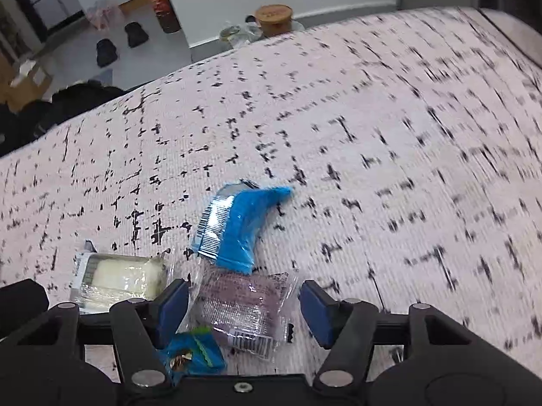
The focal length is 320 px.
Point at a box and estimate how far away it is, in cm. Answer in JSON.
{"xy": [33, 80], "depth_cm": 144.0}
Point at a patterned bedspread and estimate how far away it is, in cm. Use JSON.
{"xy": [423, 146], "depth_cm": 17.8}
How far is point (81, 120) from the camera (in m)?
0.320
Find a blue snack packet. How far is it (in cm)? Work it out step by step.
Position in the image: (233, 218)
Endpoints: (209, 205), (259, 229)
Size in pixels = sqrt((259 - 209)^2 + (229 - 205)^2) = 55 px
True size ≈ 3.0 cm
Depth = focal length * true size / size in pixels = 320 * 3.0 / 55 = 17.5 cm
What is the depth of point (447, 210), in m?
0.155
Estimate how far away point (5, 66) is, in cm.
139.2
